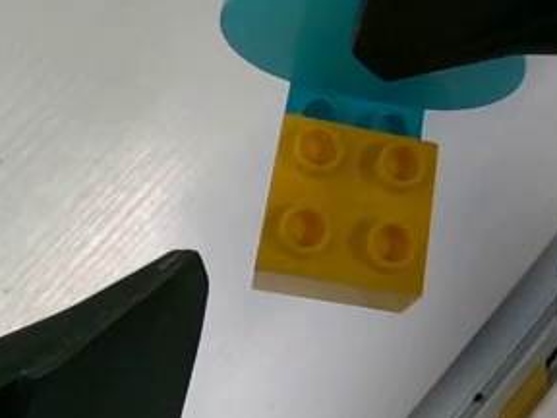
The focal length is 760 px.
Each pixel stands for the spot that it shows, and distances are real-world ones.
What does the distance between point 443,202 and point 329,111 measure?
180mm

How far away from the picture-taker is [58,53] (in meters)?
0.322

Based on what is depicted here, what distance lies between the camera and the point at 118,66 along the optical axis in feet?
1.060

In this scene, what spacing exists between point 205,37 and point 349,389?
163 mm

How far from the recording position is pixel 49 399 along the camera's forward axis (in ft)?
0.310

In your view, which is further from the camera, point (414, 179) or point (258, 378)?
point (258, 378)

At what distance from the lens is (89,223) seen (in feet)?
1.067

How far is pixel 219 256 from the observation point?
0.328 metres

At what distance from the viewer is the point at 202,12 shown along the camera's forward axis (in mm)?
323

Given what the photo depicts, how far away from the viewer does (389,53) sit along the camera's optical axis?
0.139 m

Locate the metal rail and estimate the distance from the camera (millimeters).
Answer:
[515,357], 338 millimeters

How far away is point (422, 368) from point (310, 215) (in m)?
0.213

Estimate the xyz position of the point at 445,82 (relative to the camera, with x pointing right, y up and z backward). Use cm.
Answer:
(3.4, 2.6, -15.3)

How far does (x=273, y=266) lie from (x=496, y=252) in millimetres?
217

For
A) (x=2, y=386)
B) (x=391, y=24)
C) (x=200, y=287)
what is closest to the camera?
(x=2, y=386)

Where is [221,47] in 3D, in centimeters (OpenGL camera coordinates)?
(-2.3, 6.8, -32.5)

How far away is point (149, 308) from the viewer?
0.414ft

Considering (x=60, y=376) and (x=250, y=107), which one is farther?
(x=250, y=107)

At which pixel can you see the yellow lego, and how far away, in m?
(351, 206), 0.143 m
